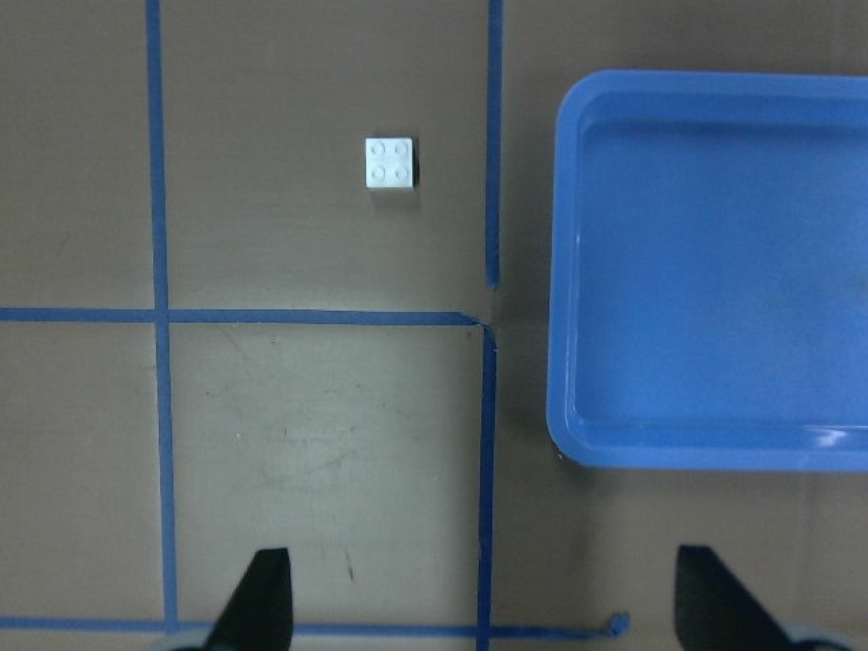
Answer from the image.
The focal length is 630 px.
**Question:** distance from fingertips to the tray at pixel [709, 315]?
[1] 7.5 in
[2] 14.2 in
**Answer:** 2

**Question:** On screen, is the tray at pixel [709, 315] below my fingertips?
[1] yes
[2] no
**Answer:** 2

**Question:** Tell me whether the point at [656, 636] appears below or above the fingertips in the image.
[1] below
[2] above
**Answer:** 1

